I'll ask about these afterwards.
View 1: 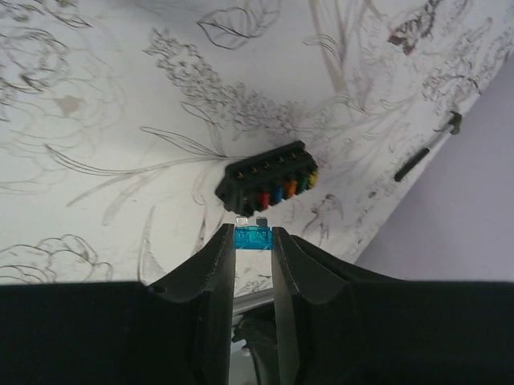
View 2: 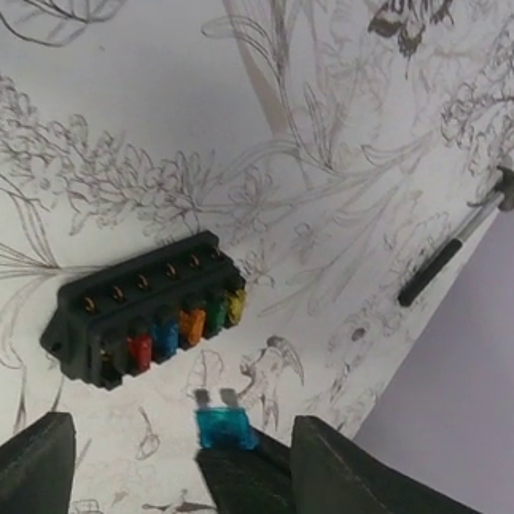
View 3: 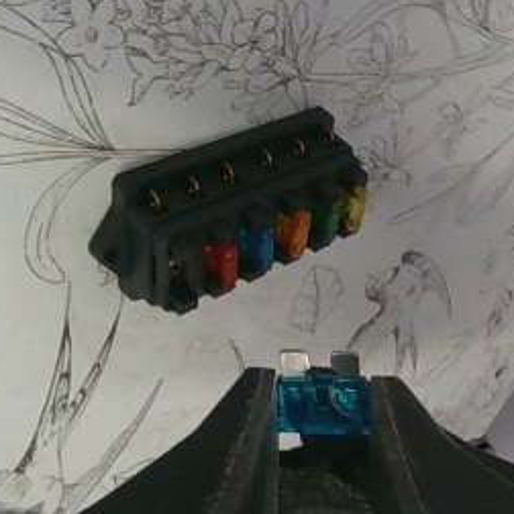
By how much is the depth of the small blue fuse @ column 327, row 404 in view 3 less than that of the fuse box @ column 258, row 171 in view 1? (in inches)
5.6 inches
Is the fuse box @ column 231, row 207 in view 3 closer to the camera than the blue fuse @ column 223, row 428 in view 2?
no
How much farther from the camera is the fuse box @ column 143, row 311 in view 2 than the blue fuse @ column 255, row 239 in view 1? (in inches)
6.0 inches
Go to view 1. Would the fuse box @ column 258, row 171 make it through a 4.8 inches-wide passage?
yes
